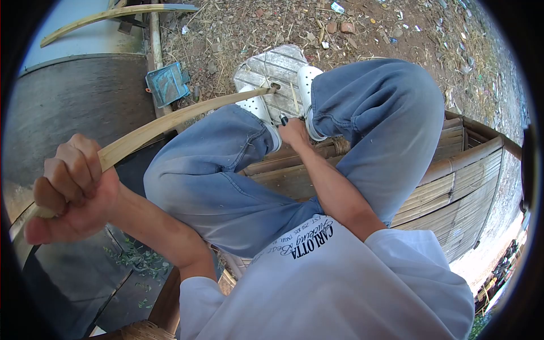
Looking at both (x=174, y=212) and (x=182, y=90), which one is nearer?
(x=174, y=212)

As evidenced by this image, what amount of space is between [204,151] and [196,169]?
0.077 metres

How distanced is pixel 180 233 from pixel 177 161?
11.9 centimetres

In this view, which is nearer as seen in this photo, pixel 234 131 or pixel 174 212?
pixel 174 212

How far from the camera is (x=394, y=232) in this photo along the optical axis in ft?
0.615

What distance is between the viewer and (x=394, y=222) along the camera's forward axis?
0.448m

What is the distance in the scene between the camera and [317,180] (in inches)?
13.62

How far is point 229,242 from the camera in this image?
0.308m

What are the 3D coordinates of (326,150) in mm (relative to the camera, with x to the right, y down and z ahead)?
(274, -82, 804)

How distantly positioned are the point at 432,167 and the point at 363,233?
46.4 centimetres

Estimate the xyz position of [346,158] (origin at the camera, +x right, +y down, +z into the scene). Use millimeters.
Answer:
(143, -17, 301)

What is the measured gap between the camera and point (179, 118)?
19.9 centimetres

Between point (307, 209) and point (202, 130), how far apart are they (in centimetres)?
29.0

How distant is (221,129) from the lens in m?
0.413

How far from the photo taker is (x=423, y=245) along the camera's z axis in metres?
0.160

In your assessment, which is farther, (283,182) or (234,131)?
(283,182)

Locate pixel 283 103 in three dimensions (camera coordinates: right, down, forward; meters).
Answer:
(0.049, -0.231, 0.596)

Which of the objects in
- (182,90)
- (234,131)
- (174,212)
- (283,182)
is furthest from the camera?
(182,90)

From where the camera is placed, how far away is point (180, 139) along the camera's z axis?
32.7 cm

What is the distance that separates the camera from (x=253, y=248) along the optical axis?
0.327 m

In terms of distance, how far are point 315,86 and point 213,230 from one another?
43.3cm

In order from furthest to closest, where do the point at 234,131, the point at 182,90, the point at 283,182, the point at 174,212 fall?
the point at 182,90 → the point at 283,182 → the point at 234,131 → the point at 174,212

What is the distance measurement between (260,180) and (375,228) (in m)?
0.724
